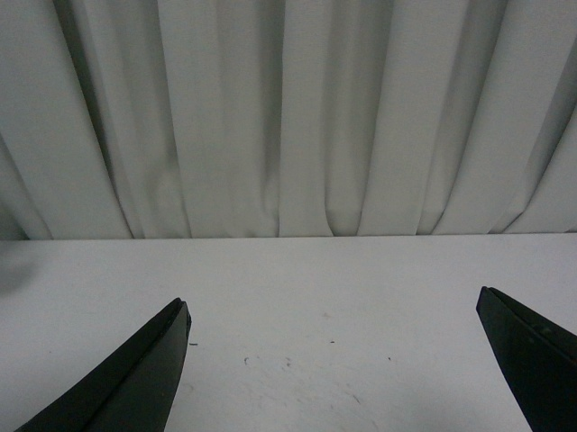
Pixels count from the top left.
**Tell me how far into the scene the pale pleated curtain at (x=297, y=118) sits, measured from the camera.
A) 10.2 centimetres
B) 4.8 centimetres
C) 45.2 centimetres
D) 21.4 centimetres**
C) 45.2 centimetres

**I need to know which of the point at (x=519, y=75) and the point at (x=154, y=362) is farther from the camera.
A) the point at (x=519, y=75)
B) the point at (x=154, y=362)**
A) the point at (x=519, y=75)

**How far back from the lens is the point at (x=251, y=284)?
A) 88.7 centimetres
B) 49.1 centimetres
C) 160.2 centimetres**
B) 49.1 centimetres

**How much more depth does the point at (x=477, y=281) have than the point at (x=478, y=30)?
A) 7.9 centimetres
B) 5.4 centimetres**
A) 7.9 centimetres

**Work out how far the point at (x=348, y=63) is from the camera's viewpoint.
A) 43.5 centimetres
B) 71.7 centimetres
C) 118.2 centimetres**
A) 43.5 centimetres

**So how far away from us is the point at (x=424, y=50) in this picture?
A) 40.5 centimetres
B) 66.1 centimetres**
A) 40.5 centimetres

